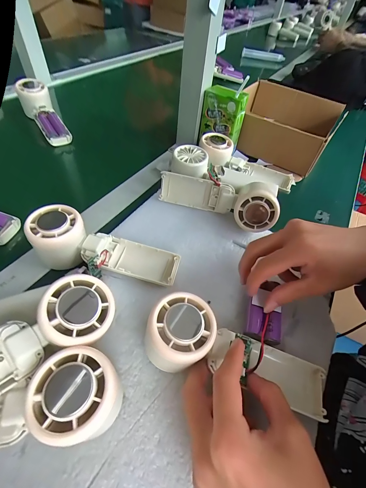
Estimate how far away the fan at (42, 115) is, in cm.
46.4
